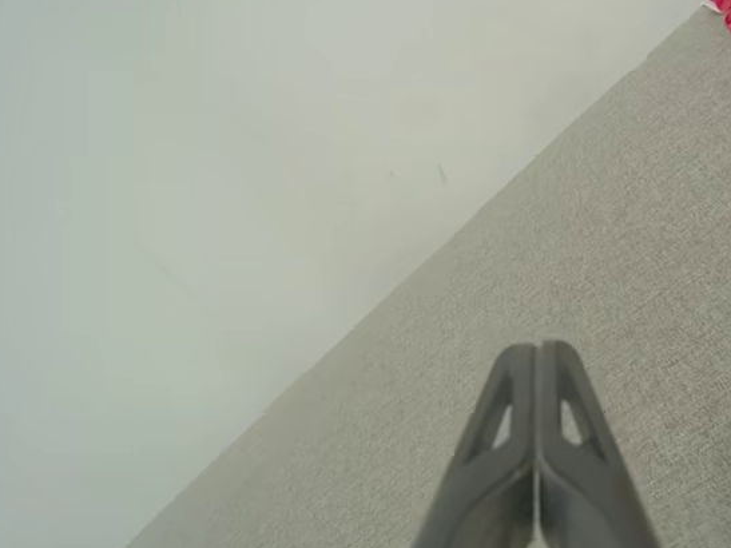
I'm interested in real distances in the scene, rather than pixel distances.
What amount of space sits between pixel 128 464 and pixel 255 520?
54.9 centimetres

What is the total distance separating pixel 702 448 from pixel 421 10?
515 millimetres

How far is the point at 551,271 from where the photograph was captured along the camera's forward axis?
31.0 cm

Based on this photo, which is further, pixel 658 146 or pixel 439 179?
pixel 439 179

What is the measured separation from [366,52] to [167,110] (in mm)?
190

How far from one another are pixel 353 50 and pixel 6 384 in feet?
1.81

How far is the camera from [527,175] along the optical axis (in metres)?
0.45

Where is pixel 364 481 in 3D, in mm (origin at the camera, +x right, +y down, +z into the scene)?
(-1, 100, 321)

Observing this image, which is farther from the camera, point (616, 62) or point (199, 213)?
point (199, 213)

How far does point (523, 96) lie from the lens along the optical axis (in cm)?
61.9

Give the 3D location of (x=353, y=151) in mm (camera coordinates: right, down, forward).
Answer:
(-8, -116, 670)

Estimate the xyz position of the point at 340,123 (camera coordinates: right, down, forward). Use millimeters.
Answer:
(-19, -139, 661)

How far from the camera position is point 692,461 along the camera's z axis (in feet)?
0.57

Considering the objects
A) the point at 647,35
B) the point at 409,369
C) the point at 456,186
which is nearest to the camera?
the point at 409,369

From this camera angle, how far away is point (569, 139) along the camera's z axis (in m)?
0.43

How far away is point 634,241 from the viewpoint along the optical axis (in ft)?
0.88

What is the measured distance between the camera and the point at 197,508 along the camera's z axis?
1.622 feet

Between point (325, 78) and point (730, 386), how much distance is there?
1.740 feet

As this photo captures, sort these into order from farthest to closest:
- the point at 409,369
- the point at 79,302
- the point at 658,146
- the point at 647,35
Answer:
the point at 79,302 → the point at 647,35 → the point at 409,369 → the point at 658,146

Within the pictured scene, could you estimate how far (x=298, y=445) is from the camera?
42.1 cm

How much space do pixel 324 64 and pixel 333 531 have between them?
17.58 inches

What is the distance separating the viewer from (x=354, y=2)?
612 mm
